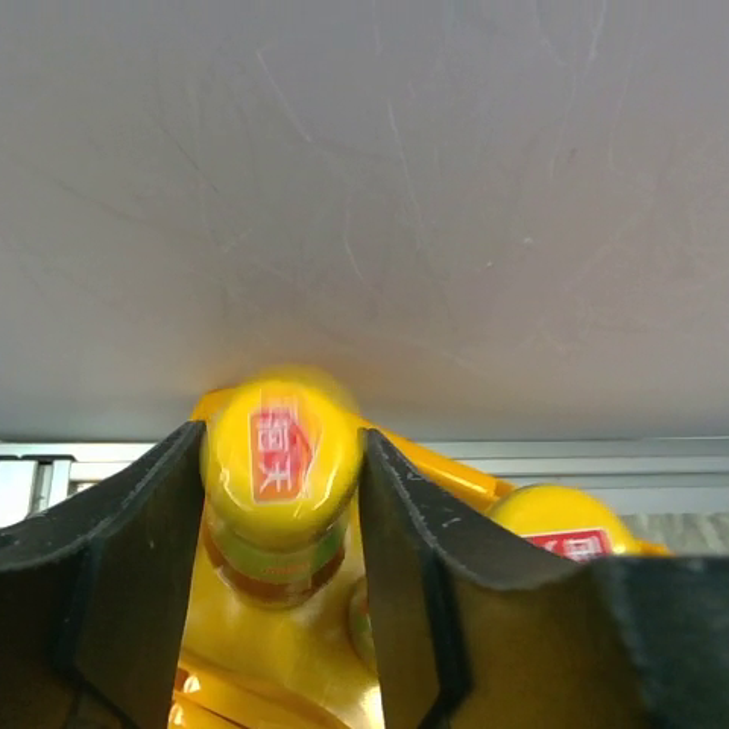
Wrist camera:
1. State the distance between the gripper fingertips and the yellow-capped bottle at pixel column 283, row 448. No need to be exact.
2 centimeters.
